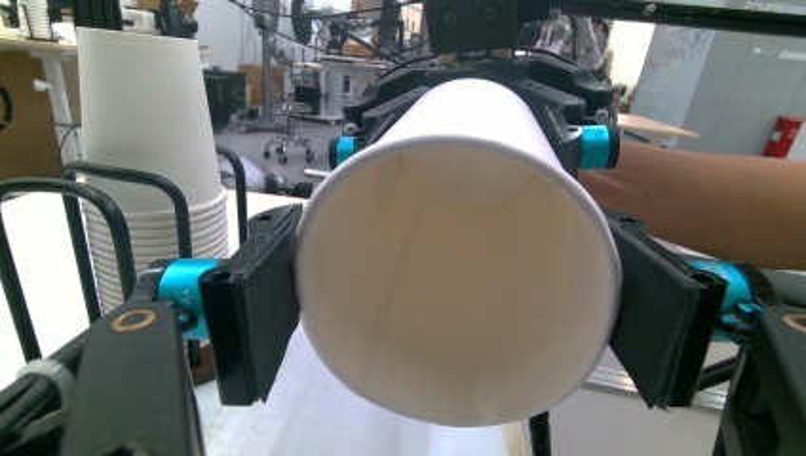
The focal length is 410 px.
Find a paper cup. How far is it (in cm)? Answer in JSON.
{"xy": [426, 320], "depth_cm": 11.7}
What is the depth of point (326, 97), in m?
4.90
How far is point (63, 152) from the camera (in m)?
1.92
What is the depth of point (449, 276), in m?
0.13
